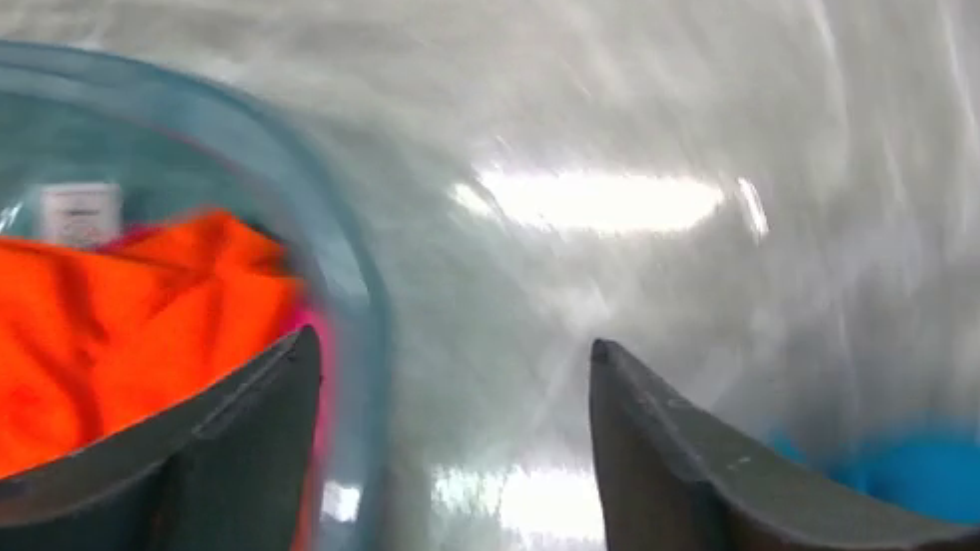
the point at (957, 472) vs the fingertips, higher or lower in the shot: lower
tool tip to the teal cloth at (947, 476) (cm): 16
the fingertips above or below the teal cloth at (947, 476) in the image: above
